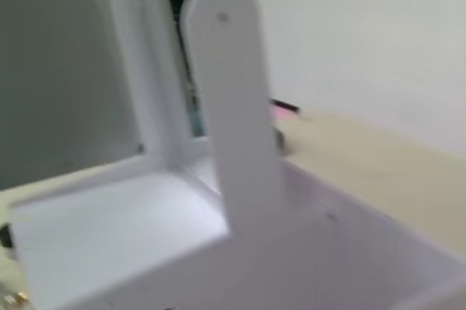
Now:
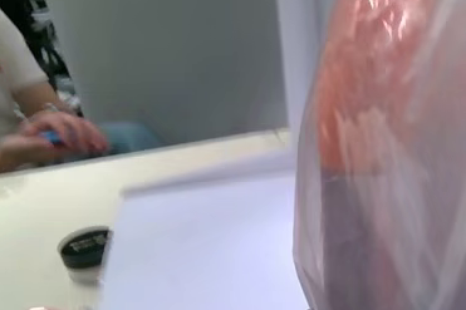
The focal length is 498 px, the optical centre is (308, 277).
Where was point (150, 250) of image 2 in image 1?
[53, 234]
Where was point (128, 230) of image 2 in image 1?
[27, 227]
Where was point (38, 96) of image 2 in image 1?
out of view
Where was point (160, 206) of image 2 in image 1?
[48, 207]
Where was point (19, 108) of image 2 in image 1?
out of view
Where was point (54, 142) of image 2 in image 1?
out of view
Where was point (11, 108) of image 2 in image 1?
out of view
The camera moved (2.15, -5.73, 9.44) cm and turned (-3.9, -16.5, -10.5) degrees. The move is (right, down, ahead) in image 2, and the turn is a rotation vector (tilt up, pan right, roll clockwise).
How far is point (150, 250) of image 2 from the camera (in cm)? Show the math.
Same point in image 1: (53, 234)
Lens distortion: small
Without the rotation = (53, 234) rotated by (3.9, 16.5, 10.5) degrees = (226, 175)
Shift in x = 226 - 150 = 76 px
Pixels from centre = 226 - 308 = -82 px
Depth = (focal length * move right - pixels from centre * move ahead) / shift = (498 * 2.15 - (-82) * 9.44) / 76 = (1070.7 - (-774.08)) / 76 = 1844.78 / 76 = 24.3 cm
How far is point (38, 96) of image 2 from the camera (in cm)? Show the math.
Same point in image 1: out of view, so can't triangulate
Depth ~ 97.3 cm
